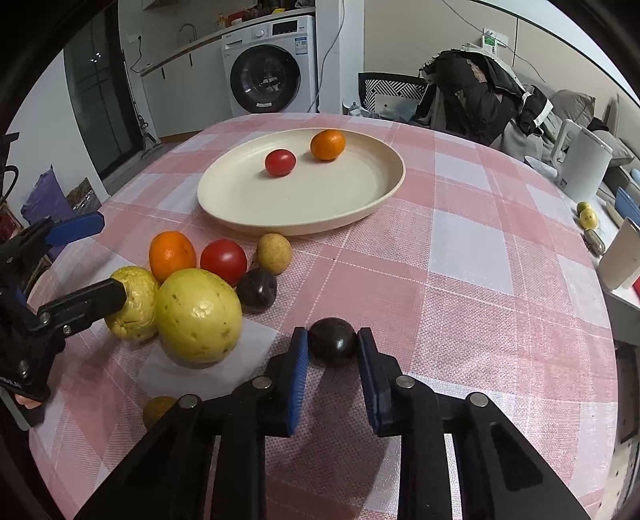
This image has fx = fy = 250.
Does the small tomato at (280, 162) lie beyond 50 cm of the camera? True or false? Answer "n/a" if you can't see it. false
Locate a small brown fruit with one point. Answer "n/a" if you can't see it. (274, 252)
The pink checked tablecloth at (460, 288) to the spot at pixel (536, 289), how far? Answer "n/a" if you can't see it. about 8.0 cm
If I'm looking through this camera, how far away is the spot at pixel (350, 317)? about 14.4 cm
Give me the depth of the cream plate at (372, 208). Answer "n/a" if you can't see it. about 17.0 cm
